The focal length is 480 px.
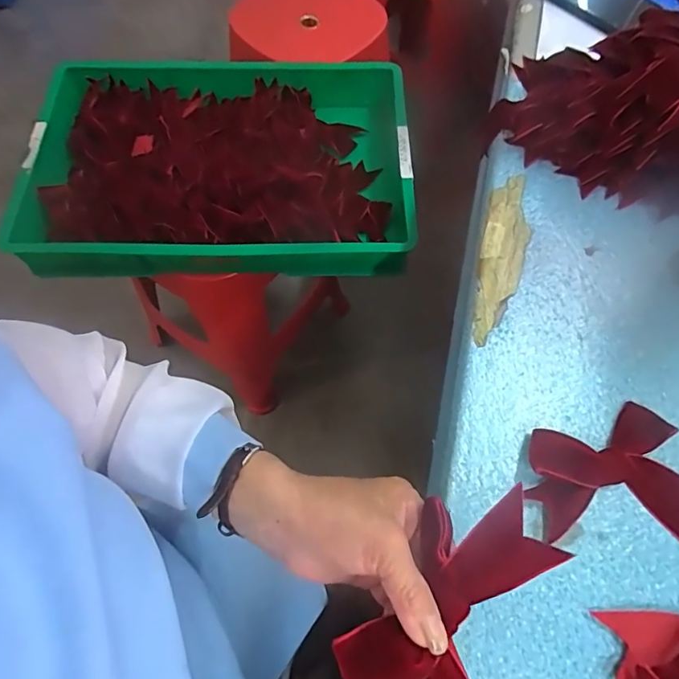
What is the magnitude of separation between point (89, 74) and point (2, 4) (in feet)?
4.57

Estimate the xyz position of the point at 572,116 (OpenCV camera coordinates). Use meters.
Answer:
(0.220, -0.210, 0.436)

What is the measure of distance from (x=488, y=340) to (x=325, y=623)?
1.572 feet

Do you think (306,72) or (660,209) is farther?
(306,72)

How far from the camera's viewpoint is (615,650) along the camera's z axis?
31.1 cm

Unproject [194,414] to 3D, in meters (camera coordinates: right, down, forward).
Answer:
(-0.097, 0.050, 0.322)

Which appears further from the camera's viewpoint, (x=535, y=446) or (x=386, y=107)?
(x=386, y=107)

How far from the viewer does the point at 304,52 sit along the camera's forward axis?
102.2 cm

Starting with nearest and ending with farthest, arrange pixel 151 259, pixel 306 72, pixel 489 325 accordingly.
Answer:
pixel 489 325, pixel 151 259, pixel 306 72

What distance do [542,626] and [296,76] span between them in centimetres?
81.8

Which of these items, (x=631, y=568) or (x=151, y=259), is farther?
(x=151, y=259)

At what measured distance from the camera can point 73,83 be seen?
0.77 metres

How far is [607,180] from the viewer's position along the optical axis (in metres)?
0.47

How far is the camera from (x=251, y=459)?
303 millimetres

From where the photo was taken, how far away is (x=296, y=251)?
2.078ft

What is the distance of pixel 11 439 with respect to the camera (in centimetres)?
20.8

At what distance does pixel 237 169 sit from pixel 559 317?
48.7 cm

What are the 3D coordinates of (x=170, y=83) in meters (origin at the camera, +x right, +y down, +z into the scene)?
(-0.292, -0.443, 0.818)

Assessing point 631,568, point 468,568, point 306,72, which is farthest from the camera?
point 306,72

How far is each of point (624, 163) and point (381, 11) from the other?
78.8 centimetres

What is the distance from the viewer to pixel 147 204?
0.69m

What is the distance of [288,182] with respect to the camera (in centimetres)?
66.2

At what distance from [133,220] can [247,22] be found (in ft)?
1.83
